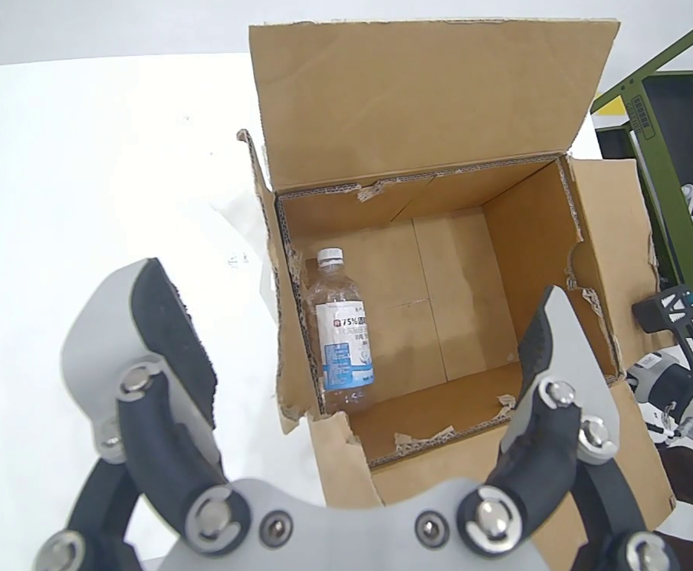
[INFO] camera range to the spot at 309,447: 44.2 cm
[INFO] the spot at 477,159 depth from viewpoint: 34.2 cm
[INFO] the spot at 259,411 z-depth: 43.7 cm
